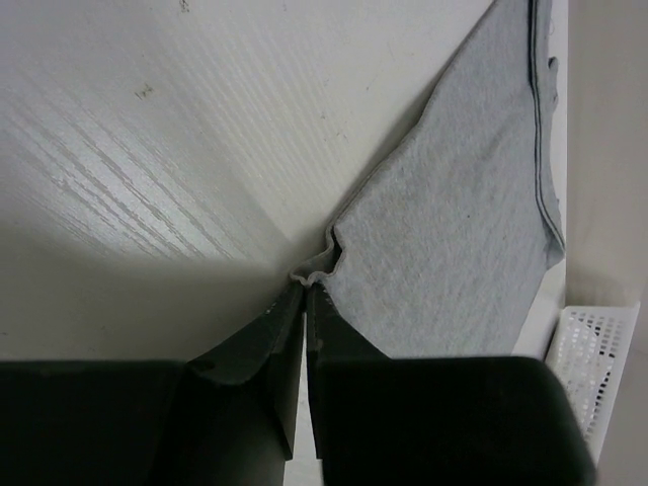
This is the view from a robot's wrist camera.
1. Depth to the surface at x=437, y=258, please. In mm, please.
Roughly 247 mm from the viewpoint.
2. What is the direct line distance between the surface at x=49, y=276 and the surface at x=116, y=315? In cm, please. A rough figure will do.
~2 cm
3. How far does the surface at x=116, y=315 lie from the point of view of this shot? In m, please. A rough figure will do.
Looks like 0.10 m.
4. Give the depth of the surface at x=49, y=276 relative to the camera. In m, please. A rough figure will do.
0.09 m, roughly.
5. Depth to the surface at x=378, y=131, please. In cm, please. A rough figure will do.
It's about 17 cm away.
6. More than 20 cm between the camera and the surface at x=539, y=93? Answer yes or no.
Yes.
